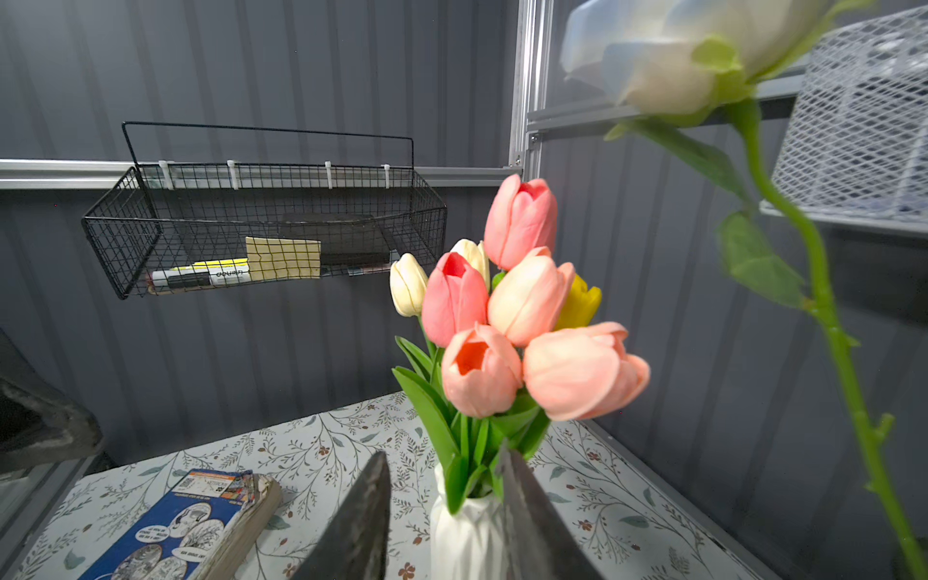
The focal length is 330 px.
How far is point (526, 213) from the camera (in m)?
0.156
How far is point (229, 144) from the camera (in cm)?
45.2
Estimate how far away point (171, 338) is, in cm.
48.7
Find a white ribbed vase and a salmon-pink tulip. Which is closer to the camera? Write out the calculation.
White ribbed vase: at (469, 548), depth: about 21.1 cm
Salmon-pink tulip: at (585, 377), depth: about 11.3 cm
Compare the depths: 11.3 < 21.1
Closer: salmon-pink tulip
